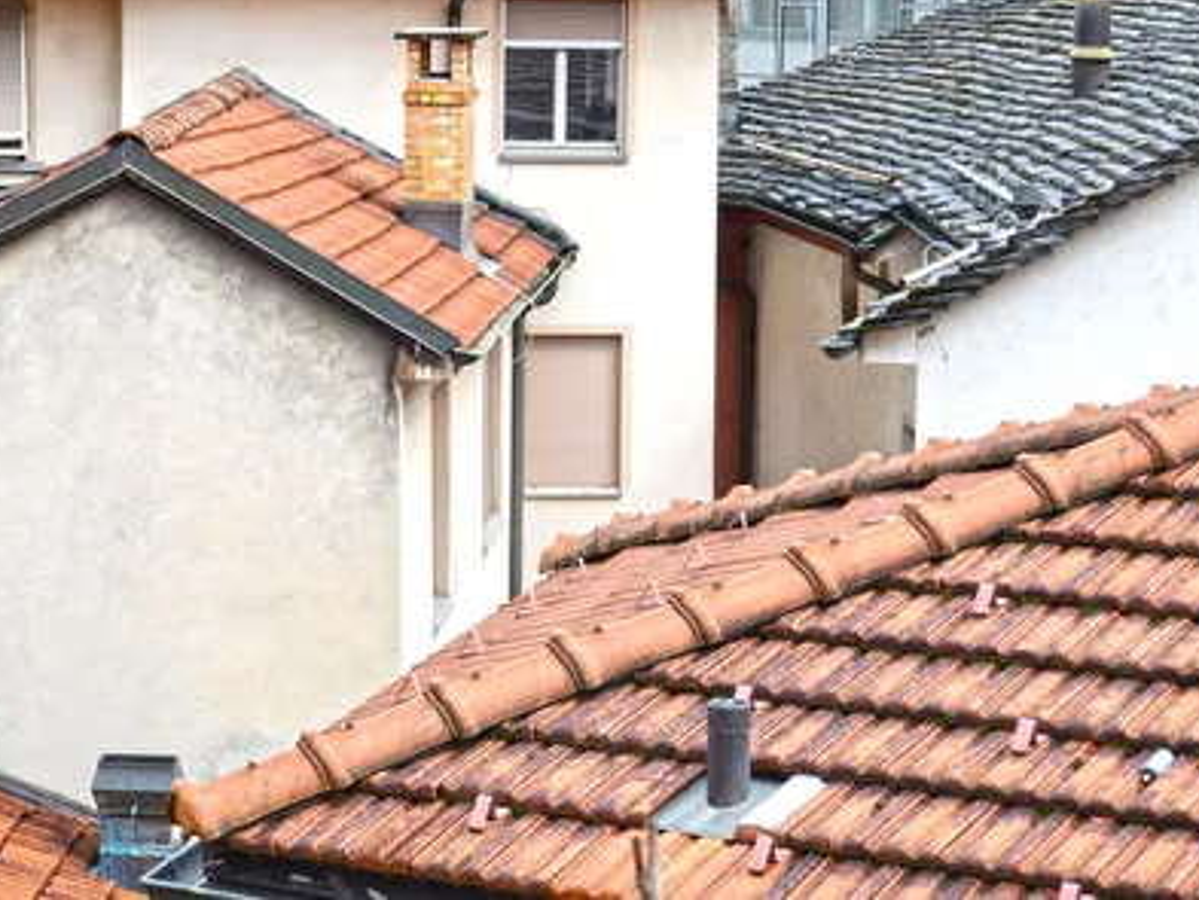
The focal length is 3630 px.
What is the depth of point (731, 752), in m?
9.664
